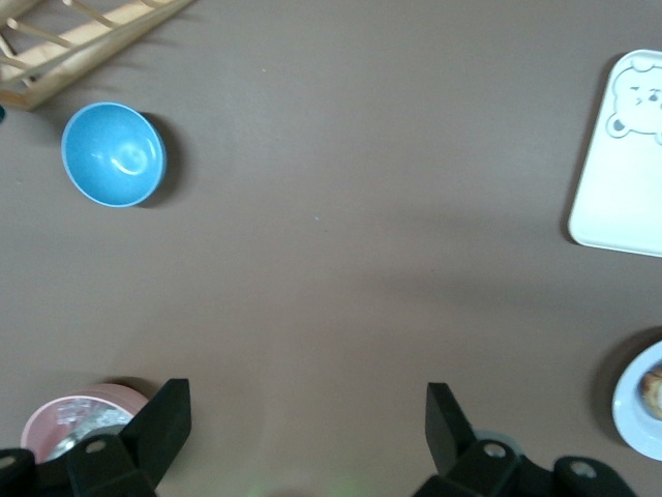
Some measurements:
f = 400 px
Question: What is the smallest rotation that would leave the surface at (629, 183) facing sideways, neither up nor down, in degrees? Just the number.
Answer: 89

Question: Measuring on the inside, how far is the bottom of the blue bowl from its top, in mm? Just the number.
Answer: 38

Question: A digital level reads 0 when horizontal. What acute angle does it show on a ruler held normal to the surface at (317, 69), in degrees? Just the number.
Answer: 90

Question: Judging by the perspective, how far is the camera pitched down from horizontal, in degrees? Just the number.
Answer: 79

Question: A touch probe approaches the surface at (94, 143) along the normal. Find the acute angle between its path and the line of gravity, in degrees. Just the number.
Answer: 41

